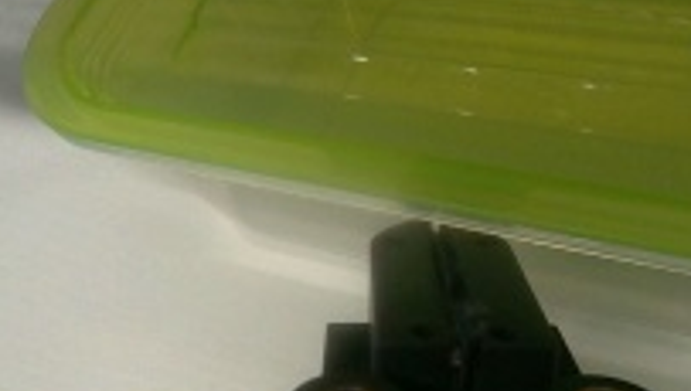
lens-to-surface at 519,164 distance	7.4 centimetres
camera depth of the surface at 396,324	8.1 centimetres
Euclidean the surface at 655,341–the surface at 519,164	6.4 centimetres
true distance the surface at 195,280 to the surface at 491,86	7.6 centimetres
the surface at 621,209 z-depth	7.4 centimetres
